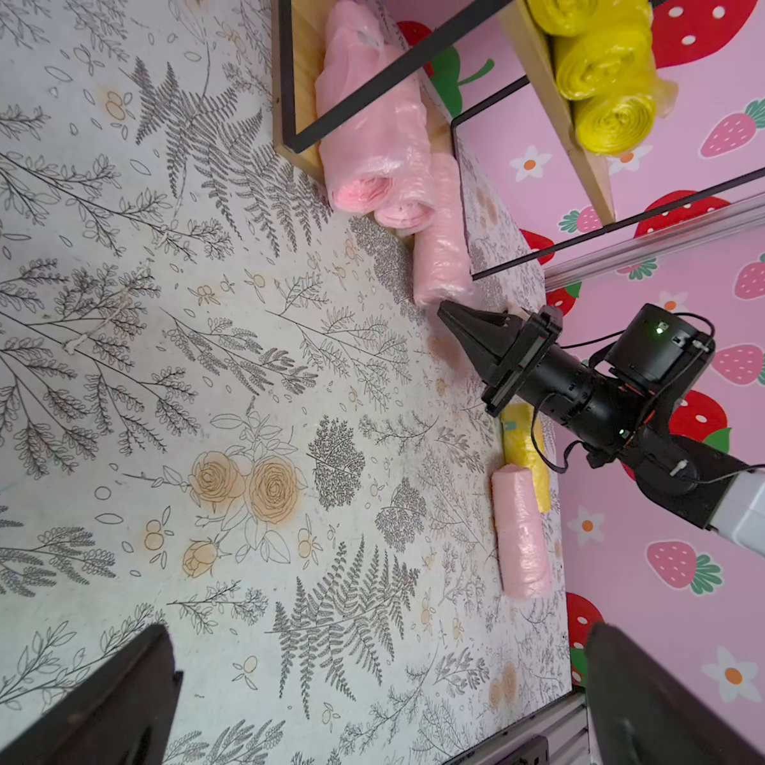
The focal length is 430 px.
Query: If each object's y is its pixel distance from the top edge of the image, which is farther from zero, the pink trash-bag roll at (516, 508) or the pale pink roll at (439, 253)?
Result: the pink trash-bag roll
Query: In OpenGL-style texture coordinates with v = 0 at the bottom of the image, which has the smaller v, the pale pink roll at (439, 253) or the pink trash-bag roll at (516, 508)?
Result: the pink trash-bag roll
